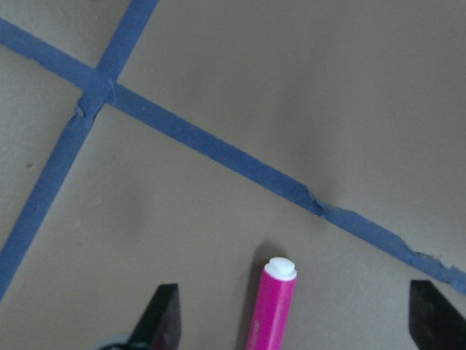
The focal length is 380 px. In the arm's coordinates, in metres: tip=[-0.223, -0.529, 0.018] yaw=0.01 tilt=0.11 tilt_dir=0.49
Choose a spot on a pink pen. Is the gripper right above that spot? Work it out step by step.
Pink pen: pixel (279, 273)
Spot straight below the gripper: (286, 276)
Error right in the image ≈ -0.003 m
Error up in the image ≈ 0.001 m
Image right, in the arm's axes = (cos(yaw), sin(yaw)) = (cos(0.01), sin(0.01)) = (1.000, 0.010)
Image up, in the arm's axes = (-sin(yaw), cos(yaw)) = (-0.010, 1.000)
Move = error right * image right + error up * image up = -0.003 * (1.000, 0.010) + 0.001 * (-0.010, 1.000) = (-0.003, 0.001) m
New position = tip + move = (-0.223, -0.529) + (-0.003, 0.001) = (-0.226, -0.528) m
Distance to move = sqrt((-0.003)^2 + 0.001^2) = 0.003 m
Lined up (within 0.02 m)? 0.003 < 0.02, so yes
